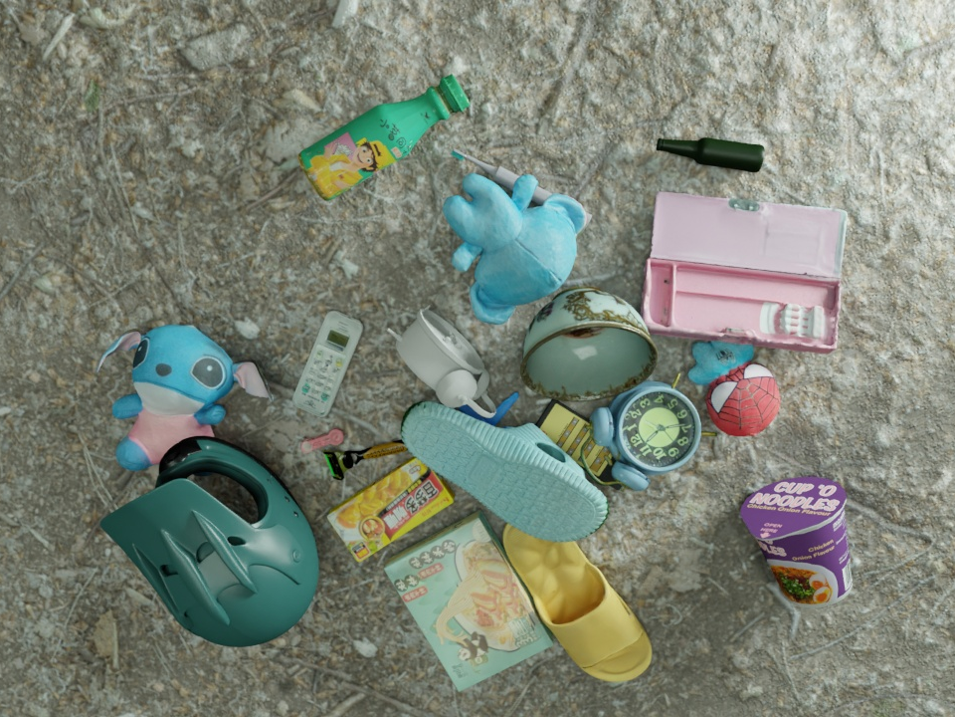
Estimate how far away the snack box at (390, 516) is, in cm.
117.5
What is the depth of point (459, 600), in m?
1.15
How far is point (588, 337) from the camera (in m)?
1.04
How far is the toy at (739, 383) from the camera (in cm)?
110.6
